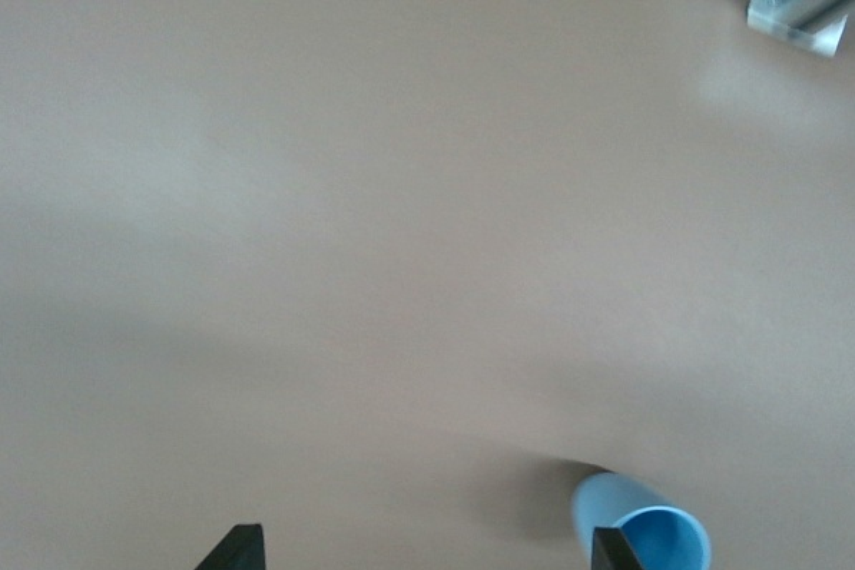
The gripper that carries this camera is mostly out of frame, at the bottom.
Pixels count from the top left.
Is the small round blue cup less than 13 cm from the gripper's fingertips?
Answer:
no
